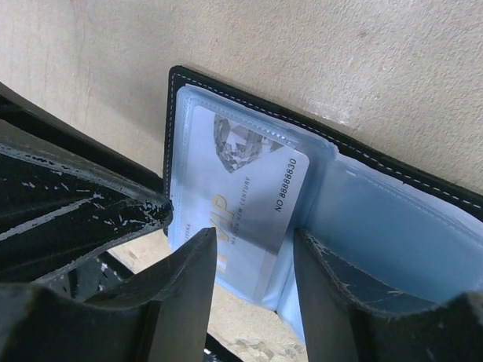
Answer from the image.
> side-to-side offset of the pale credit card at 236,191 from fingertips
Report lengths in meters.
0.007 left
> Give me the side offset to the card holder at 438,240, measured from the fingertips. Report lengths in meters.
0.062 right
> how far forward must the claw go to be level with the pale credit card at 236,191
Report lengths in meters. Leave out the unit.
0.014
